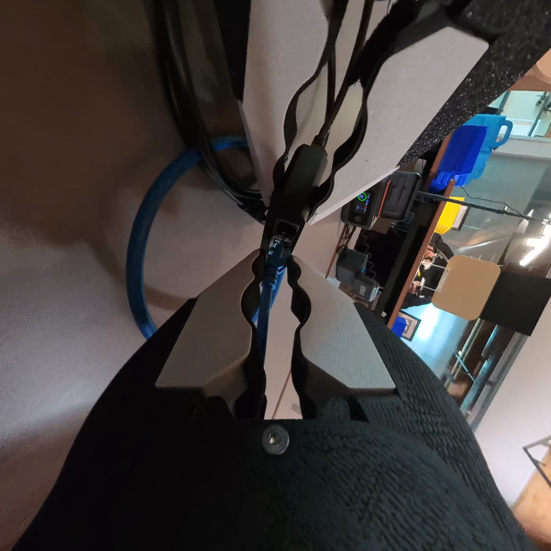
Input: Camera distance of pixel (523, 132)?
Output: Looks like 118 in.
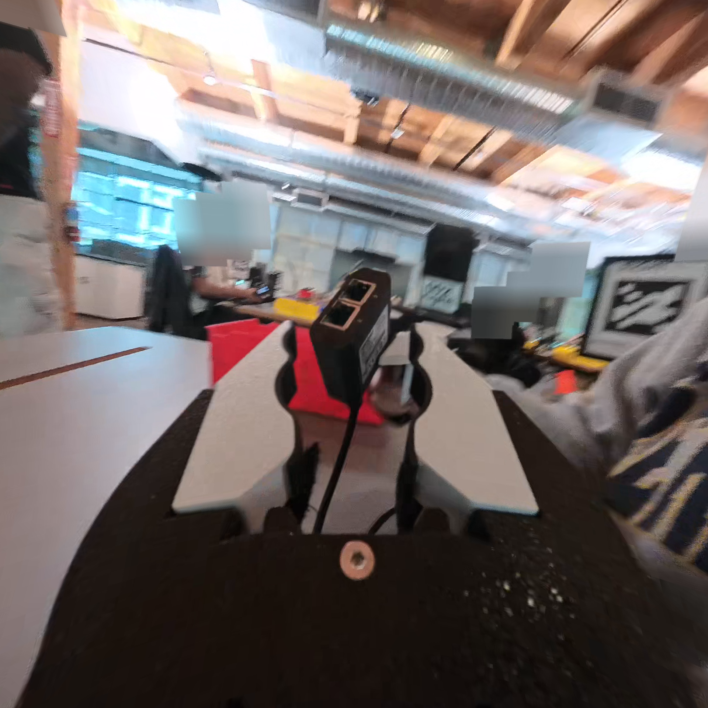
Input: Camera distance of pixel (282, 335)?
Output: Looks like 5 in.
